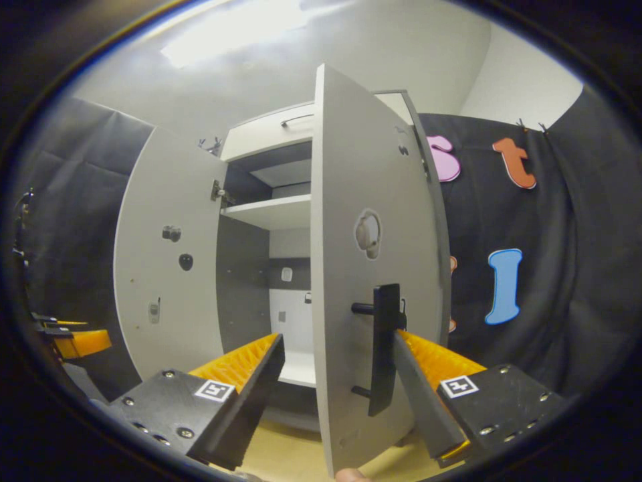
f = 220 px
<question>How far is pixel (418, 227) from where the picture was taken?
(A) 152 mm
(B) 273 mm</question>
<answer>B</answer>
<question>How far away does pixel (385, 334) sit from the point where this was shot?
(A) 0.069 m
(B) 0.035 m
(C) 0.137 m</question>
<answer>C</answer>
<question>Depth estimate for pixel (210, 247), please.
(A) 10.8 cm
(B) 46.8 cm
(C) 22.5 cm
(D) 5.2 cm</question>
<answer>B</answer>
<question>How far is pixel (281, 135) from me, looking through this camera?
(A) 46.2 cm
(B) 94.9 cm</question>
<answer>A</answer>
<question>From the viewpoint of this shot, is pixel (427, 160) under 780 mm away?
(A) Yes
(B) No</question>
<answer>A</answer>
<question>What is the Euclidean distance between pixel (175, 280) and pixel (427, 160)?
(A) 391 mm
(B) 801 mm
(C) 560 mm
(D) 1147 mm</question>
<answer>C</answer>
